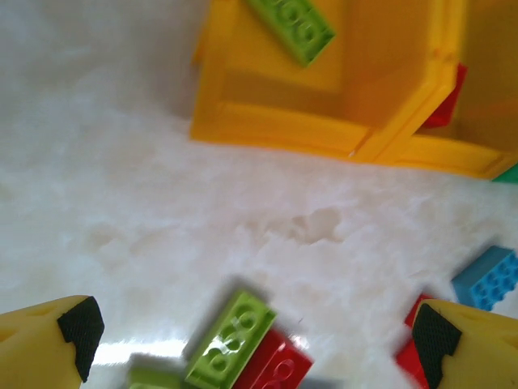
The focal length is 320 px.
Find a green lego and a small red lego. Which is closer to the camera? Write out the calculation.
Green lego: pixel (223, 352), depth ≈ 21.0 cm
Small red lego: pixel (407, 358), depth ≈ 26.7 cm
Compare the depths: 21.0 < 26.7
Closer to the camera: green lego
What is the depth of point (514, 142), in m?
0.230
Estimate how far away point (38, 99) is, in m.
0.175
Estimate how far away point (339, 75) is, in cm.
23.4
